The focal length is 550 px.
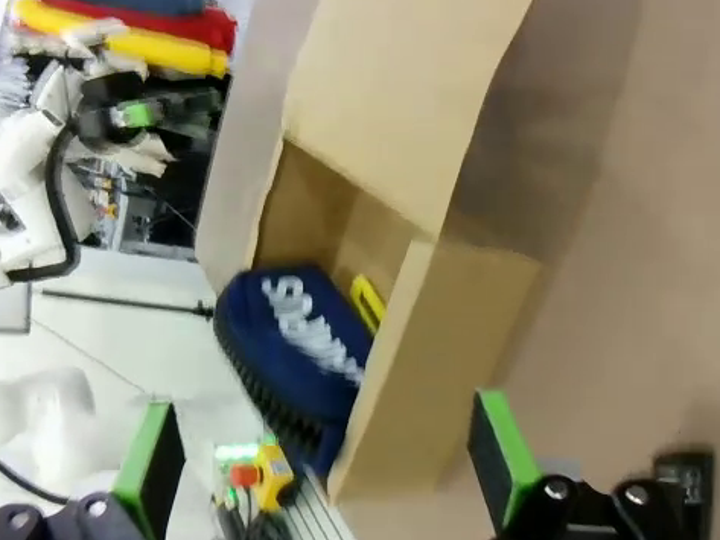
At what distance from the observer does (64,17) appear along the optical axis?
1.447 metres

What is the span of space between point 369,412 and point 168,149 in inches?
67.38

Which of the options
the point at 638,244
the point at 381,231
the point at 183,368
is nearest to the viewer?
the point at 638,244

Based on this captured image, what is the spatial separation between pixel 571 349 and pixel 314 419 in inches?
6.21

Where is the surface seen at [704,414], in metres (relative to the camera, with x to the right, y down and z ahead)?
(0.163, 0.069, 0.219)

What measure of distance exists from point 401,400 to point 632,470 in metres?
0.138

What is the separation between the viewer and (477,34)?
0.867 ft

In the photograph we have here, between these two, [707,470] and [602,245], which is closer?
[707,470]

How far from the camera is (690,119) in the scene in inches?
9.39

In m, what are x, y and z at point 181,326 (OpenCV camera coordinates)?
(-0.396, 0.128, 1.183)

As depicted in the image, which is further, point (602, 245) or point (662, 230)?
point (602, 245)

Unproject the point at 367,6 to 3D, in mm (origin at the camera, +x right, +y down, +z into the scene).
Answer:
(8, -187, 362)

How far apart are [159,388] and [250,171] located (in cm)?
60.7

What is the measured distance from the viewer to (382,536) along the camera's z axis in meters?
0.416

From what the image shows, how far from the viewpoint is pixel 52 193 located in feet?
1.906

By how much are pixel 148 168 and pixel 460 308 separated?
171.8 cm

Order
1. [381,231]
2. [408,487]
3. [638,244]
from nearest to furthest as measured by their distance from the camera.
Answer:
[638,244]
[408,487]
[381,231]

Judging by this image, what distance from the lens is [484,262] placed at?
0.297 meters

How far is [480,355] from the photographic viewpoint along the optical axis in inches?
13.01

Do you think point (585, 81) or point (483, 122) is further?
point (483, 122)

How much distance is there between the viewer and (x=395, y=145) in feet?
1.024

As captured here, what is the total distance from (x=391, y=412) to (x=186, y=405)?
26.04 inches

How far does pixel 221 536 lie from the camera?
1006 millimetres
